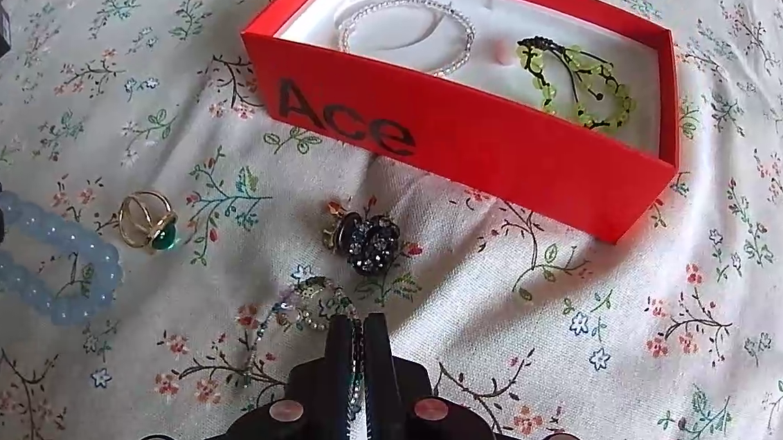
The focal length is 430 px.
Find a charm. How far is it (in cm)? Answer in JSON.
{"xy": [365, 242], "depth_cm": 16.3}
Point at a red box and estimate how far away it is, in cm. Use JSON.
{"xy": [496, 145], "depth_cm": 15.2}
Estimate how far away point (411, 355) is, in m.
0.147
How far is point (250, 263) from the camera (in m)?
0.176
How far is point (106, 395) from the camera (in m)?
0.145
